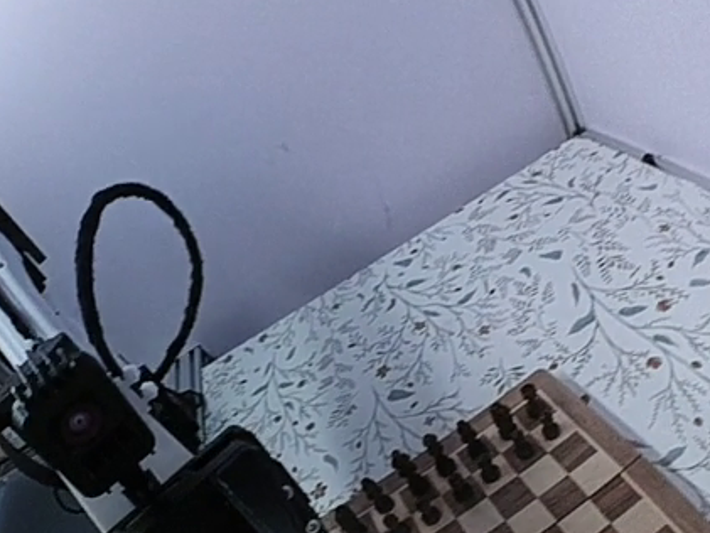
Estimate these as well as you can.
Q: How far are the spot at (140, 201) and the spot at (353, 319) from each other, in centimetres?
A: 34.8
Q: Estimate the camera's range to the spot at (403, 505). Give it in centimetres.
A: 46.5
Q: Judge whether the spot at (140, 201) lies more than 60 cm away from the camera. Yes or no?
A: yes
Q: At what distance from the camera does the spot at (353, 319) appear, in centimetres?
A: 77.0
